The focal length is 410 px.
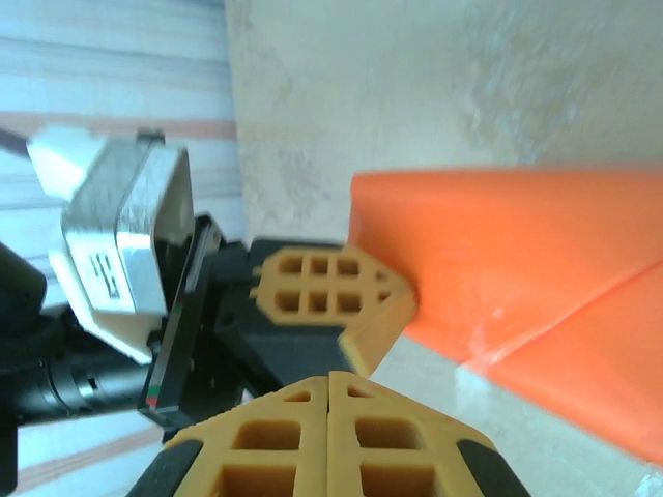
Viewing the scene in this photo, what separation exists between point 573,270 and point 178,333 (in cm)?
13.2

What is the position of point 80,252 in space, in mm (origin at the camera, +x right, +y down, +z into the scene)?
(-70, 2, 114)

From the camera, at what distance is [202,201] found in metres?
0.724

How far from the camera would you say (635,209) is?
103 mm

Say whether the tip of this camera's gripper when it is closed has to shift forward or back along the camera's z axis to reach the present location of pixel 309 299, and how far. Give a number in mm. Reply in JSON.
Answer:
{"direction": "forward", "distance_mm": 65}

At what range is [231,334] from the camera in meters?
0.152

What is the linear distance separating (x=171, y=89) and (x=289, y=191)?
0.304m

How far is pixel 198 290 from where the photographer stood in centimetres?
16.2

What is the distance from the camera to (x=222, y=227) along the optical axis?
2.453ft

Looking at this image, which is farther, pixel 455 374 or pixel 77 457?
pixel 77 457

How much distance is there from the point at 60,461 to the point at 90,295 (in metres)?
0.669

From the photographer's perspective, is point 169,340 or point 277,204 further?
point 277,204

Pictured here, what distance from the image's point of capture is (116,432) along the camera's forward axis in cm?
66.1

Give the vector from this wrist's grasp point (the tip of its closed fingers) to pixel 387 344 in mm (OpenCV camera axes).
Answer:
(23, 5, 69)

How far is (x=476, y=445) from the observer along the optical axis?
2.45 inches

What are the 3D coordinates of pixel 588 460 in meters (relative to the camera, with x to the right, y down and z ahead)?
(0.173, 0.143, 0.269)

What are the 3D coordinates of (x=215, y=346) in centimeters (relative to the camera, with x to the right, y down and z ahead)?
(-4.3, 3.8, 15.6)

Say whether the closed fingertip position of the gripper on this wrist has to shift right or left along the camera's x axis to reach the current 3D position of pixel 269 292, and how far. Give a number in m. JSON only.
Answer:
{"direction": "left", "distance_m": 0.024}

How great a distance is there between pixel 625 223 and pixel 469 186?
52 millimetres

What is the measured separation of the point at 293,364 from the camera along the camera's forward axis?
15.6 cm

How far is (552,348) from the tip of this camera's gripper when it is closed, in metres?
0.072

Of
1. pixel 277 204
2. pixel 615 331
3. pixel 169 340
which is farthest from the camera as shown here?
pixel 277 204

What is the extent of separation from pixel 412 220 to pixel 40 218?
2.073 feet

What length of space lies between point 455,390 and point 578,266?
28.2 cm

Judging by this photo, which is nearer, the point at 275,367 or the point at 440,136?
the point at 275,367

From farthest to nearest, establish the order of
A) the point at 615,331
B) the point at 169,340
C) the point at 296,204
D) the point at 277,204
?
the point at 277,204 → the point at 296,204 → the point at 169,340 → the point at 615,331

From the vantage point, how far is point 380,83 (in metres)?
0.393
